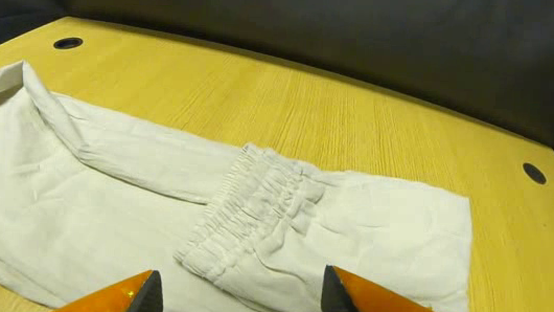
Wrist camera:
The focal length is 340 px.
Q: Estimate the camera's range to the pale trousers at (156, 215). Measure in mm.
A: 264
Q: Estimate the camera's range to the yellow wooden table at (407, 131). Measure in mm.
A: 489
Q: Estimate the camera's range to the spot at pixel (299, 305). Measure in mm.
A: 200
Q: Estimate the camera's range to the spot at pixel (259, 234). Measure in mm.
A: 236
Q: Estimate the camera's range to the spot at pixel (379, 37). Measure in mm.
A: 507
Q: Estimate the camera's range to the spot at pixel (398, 157). Measure in mm.
A: 431
